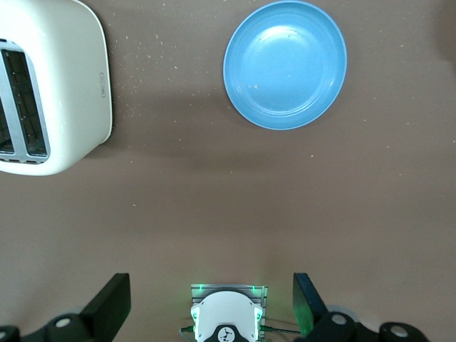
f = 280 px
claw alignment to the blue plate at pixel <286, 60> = right: 101 millimetres / up: 222 millimetres
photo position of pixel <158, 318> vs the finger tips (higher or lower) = lower
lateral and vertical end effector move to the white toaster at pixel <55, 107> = left: 201 millimetres / up: 128 millimetres
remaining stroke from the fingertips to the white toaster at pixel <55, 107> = 179 millimetres
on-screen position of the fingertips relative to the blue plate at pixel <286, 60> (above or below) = below
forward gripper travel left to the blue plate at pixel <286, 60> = 308 millimetres
